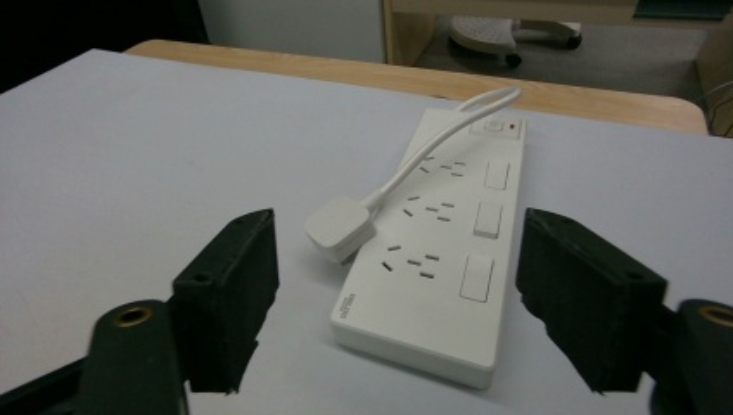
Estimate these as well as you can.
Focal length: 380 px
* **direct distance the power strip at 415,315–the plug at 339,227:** 6.7 cm.
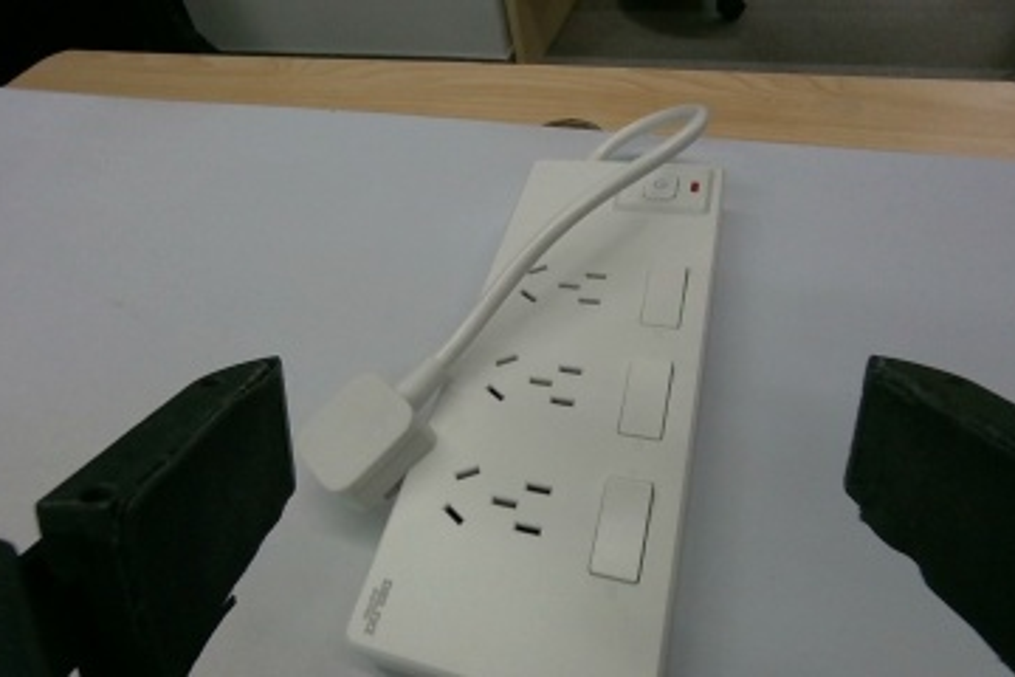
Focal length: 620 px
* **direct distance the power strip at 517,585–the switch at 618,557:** 2.9 cm.
